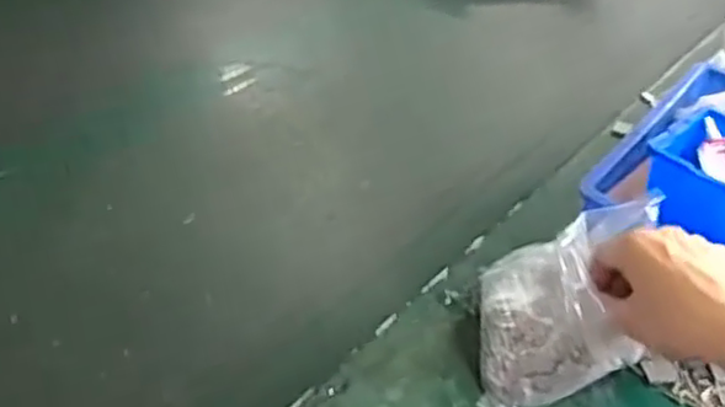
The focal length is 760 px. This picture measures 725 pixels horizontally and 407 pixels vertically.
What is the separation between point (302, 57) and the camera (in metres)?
1.32

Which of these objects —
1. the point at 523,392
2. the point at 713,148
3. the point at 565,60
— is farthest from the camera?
the point at 565,60

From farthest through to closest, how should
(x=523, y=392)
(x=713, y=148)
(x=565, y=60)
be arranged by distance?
(x=565, y=60) > (x=713, y=148) > (x=523, y=392)

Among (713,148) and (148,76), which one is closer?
(713,148)

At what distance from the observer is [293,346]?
59.1 centimetres

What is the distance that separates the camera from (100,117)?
122.0 centimetres

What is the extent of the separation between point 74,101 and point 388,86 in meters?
0.52

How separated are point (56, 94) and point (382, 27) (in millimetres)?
541

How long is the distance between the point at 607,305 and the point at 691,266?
0.07m

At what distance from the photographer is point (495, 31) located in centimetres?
123.7

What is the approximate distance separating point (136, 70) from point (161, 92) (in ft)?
0.19

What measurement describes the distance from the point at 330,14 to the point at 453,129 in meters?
0.30

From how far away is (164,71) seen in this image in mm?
1262

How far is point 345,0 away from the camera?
126.9 cm

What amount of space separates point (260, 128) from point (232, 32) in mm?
175

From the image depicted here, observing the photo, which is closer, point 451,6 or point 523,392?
point 523,392

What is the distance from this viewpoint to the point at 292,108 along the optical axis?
132.1 cm

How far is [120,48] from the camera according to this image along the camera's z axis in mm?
1213

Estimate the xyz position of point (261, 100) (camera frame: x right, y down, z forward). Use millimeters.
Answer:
(-175, -183, 1297)

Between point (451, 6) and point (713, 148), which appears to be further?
point (451, 6)

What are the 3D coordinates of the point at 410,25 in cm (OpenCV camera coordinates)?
(8.2, -31.0, 127.3)

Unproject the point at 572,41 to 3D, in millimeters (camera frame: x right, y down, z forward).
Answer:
(343, -268, 1208)

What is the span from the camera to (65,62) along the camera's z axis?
116.1 cm
